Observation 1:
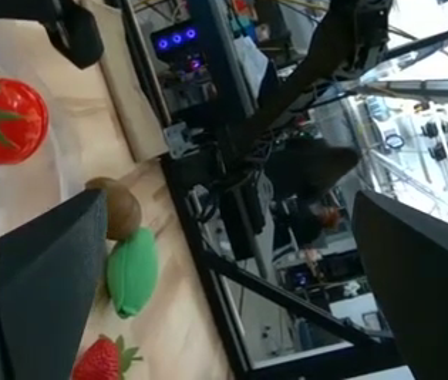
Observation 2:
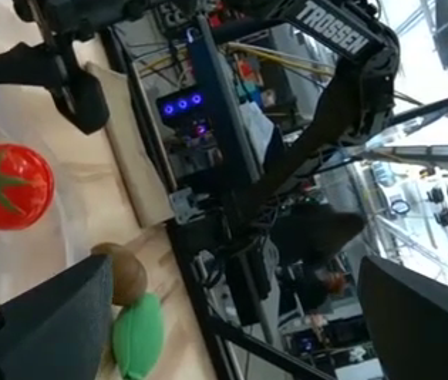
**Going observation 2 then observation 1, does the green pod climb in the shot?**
yes

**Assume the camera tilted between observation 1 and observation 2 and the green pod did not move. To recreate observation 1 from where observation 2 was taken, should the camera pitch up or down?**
down

